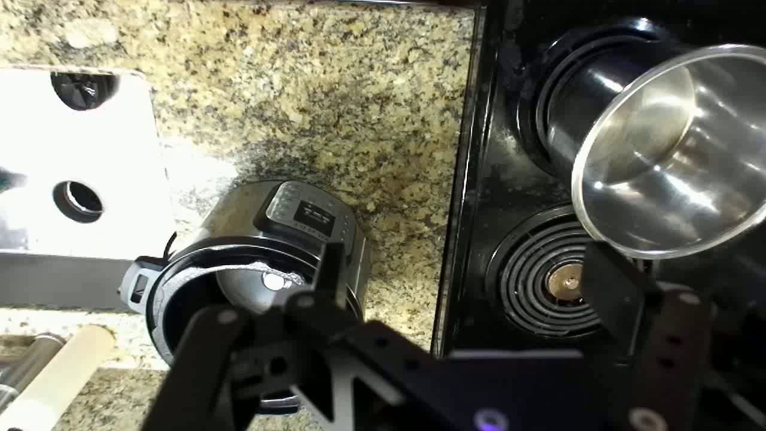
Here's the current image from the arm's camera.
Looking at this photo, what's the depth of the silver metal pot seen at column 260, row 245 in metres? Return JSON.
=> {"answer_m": 0.428}
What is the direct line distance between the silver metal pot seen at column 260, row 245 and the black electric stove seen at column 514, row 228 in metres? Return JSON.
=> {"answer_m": 0.323}
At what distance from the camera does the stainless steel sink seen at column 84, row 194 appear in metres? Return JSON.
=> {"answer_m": 0.826}
